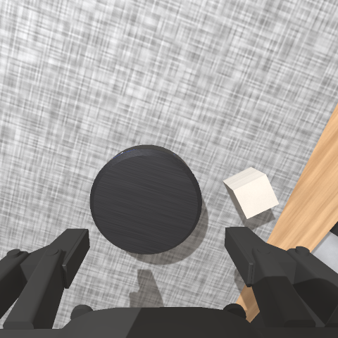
Q: Can you tell me the distance from the gripper's fingers to the can at pixel x=146, y=200?
(A) 0.024 meters (B) 0.050 meters
A: B
